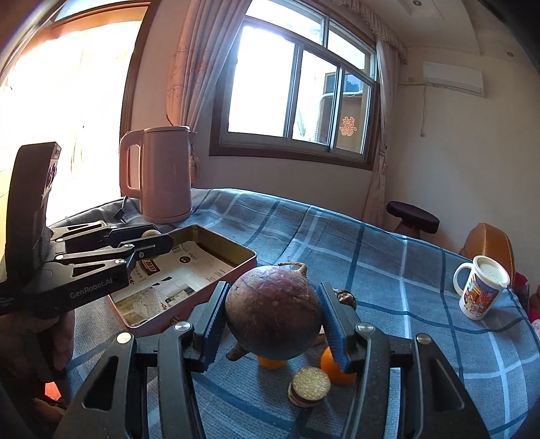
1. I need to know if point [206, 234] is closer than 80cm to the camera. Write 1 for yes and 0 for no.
1
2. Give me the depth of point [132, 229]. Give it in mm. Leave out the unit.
172
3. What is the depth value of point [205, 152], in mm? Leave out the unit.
1131
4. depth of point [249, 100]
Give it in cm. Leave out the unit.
121.3
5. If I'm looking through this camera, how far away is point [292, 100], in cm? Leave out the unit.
134.7
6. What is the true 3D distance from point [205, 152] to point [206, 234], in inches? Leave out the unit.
37.9
